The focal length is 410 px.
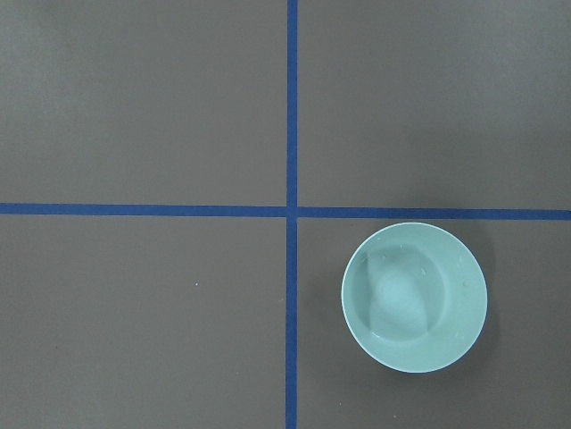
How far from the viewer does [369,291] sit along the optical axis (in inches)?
14.96

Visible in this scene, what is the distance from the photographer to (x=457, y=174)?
396 millimetres

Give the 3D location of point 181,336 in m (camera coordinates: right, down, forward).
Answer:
(-0.093, 0.108, 0.372)

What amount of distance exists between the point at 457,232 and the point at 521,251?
6.3 centimetres

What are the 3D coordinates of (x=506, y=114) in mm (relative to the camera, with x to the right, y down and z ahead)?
(215, -99, 402)

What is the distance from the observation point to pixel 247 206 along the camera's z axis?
385 mm

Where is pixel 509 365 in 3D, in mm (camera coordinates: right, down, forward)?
(207, 137, 380)

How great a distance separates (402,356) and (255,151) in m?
0.226

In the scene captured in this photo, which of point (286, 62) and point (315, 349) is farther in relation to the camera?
point (286, 62)

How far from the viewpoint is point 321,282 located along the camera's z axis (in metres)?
0.382

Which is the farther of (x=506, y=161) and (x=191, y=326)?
(x=506, y=161)

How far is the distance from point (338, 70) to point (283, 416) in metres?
0.326

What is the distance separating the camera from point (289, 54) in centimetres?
40.1

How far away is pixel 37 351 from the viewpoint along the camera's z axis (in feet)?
1.202

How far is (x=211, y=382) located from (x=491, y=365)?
256 millimetres

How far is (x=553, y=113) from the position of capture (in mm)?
404

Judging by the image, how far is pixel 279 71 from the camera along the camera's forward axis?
399 mm

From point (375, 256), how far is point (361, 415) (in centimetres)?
14.2

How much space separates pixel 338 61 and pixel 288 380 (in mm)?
303

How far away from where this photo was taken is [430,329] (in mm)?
379
